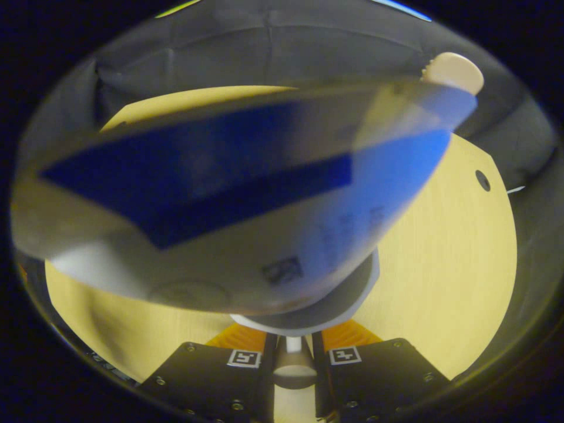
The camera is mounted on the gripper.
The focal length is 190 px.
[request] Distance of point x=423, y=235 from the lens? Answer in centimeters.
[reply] Roughly 18.1 centimeters
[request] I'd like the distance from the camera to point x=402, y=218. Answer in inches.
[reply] Roughly 7.6 inches
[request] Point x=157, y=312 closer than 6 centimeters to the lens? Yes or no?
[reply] No
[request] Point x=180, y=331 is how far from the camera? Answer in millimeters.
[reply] Roughly 144 millimeters
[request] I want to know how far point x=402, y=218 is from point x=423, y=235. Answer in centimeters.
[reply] Roughly 3.9 centimeters
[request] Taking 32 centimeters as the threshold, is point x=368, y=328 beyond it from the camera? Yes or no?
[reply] No
